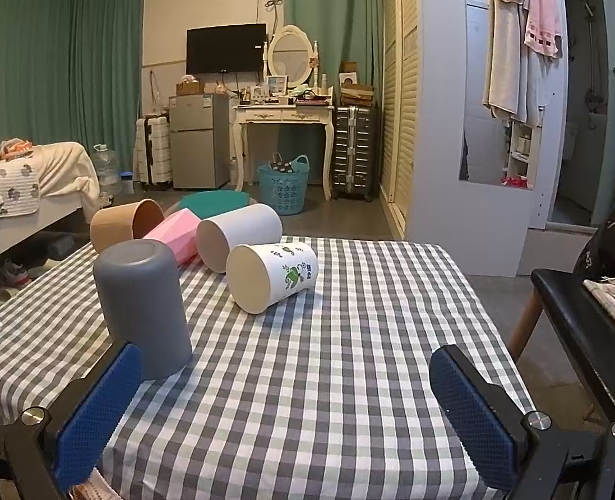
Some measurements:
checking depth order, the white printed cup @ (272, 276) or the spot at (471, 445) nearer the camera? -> spot at (471, 445)
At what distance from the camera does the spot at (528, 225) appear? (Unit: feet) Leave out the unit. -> 4.5
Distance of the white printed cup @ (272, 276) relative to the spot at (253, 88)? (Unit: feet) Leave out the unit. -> 8.8
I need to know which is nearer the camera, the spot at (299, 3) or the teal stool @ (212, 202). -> teal stool @ (212, 202)
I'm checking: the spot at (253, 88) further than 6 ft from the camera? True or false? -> True
